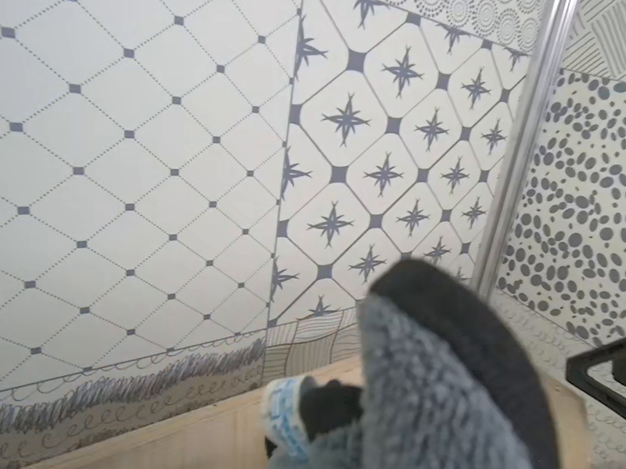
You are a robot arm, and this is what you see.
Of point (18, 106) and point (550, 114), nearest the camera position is point (18, 106).
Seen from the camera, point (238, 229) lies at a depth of 510 mm.
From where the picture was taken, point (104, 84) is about 411 mm away.
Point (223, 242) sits 506 mm from the camera.
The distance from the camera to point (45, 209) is 421 mm.
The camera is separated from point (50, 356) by 460 mm.
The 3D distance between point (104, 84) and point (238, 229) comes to 160 mm.
